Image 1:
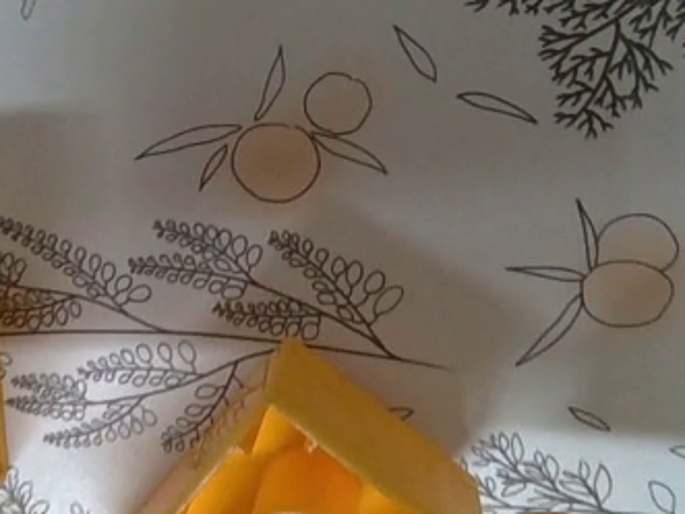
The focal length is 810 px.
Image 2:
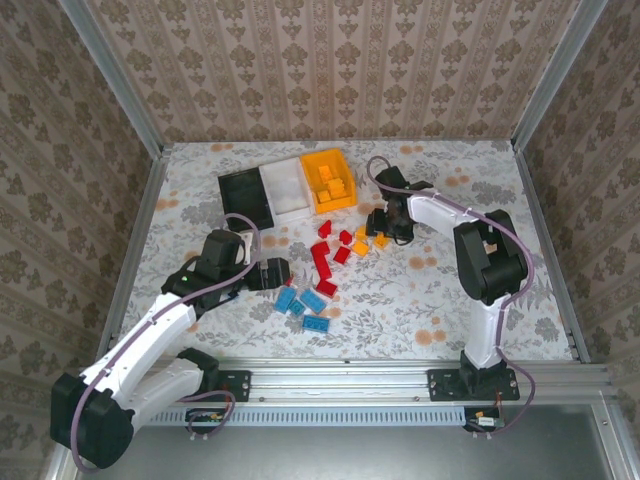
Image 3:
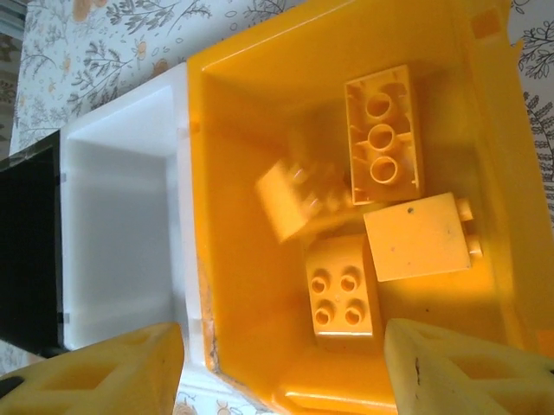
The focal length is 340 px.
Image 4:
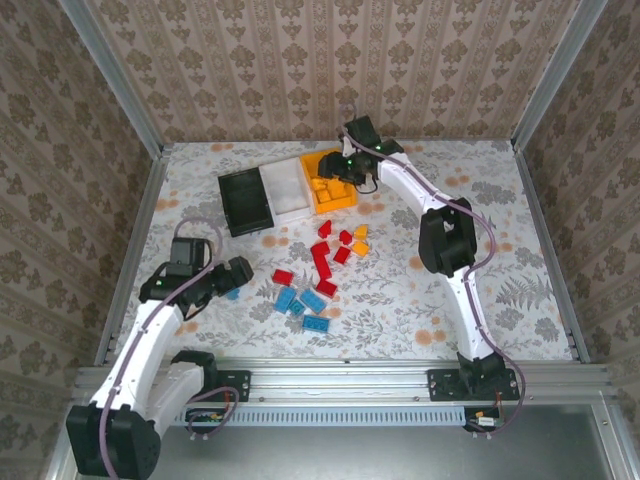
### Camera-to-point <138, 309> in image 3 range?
24.4 centimeters.

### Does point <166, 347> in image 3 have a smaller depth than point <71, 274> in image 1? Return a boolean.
True

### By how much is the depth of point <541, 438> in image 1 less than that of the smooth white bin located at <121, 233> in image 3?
12.8 centimeters.

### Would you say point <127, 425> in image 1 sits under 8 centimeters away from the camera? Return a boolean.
False

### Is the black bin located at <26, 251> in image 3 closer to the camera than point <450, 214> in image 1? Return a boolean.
False

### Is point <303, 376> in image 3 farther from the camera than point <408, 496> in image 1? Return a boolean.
True

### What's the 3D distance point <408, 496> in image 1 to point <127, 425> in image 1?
4.6 centimeters.

